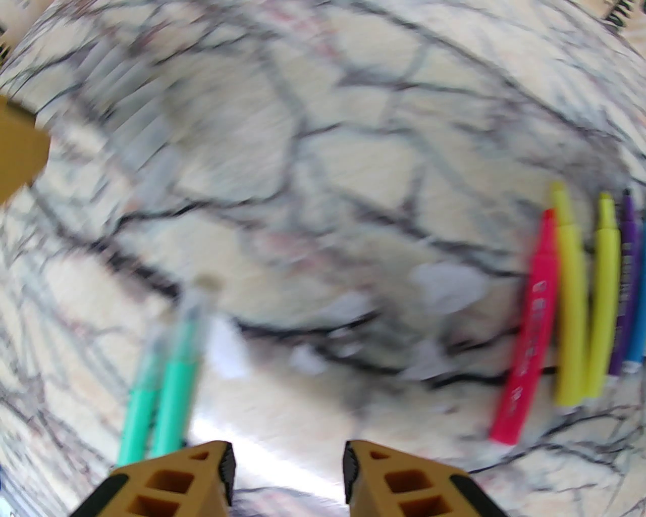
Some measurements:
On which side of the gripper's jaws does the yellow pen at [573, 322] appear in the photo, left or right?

Right.

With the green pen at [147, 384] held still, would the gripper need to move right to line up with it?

No.

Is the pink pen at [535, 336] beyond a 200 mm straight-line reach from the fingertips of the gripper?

No.

